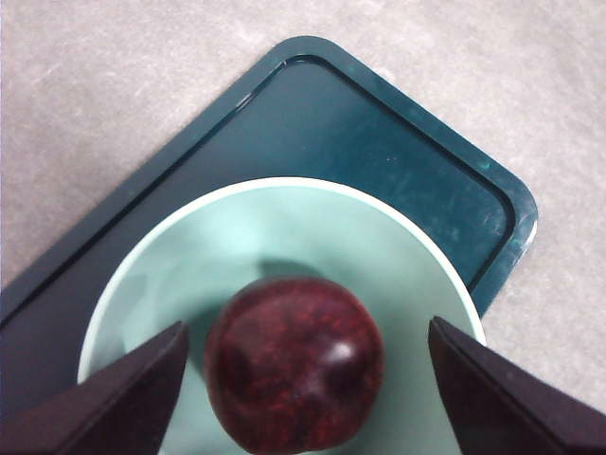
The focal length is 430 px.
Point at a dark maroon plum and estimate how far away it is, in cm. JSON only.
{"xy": [295, 360], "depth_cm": 12.9}
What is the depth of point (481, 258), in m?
0.207
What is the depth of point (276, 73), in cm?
23.2
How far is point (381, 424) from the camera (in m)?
0.164
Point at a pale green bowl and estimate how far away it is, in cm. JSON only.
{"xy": [285, 223], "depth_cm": 17.1}
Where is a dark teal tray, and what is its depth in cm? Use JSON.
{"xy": [379, 142], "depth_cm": 22.4}
